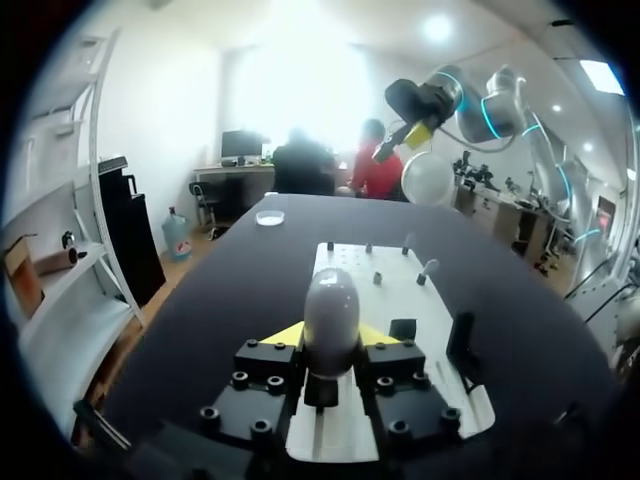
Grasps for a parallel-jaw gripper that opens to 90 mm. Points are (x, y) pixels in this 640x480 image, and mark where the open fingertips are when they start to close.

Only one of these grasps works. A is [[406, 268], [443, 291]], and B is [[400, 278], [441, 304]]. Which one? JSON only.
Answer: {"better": "A", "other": "misses"}

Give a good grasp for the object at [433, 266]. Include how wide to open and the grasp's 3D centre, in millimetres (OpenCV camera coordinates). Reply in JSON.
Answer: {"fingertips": [[413, 278], [438, 279]], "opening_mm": 36, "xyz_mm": [124, 44, 248]}

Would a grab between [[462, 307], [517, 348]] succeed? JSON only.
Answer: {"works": false, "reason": "misses"}

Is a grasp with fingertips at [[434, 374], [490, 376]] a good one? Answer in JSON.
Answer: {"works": false, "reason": "misses"}

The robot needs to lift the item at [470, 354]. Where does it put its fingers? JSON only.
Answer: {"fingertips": [[438, 327], [480, 366]]}

